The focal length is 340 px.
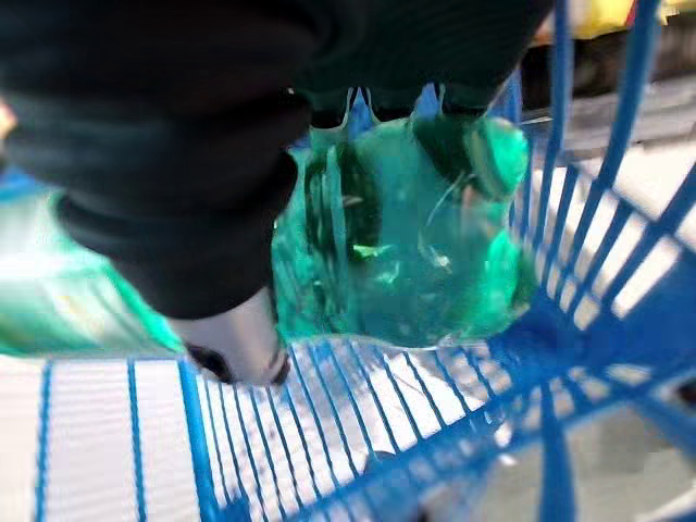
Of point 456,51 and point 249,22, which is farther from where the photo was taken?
point 456,51

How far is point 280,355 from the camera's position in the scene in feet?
0.350

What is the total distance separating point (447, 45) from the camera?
0.216 feet

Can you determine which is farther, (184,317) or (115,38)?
(184,317)

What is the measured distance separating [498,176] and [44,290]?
156 mm

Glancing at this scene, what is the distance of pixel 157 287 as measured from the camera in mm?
66

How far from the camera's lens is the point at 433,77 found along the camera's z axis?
0.076 metres

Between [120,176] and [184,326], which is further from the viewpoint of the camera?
[184,326]

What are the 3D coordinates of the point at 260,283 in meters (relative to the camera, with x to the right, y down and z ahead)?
(-0.015, 0.001, 0.072)

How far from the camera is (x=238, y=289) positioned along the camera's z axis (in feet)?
0.220

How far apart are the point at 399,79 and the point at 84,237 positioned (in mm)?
70

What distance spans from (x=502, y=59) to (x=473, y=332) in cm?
7.4

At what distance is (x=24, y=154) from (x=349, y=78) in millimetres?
61

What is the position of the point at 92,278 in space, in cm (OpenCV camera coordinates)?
(-8.3, 0.0, 12.0)

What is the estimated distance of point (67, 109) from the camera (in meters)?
0.041

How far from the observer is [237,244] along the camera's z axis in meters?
0.058

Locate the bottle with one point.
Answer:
(413, 262)

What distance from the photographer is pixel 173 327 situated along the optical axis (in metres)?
0.076
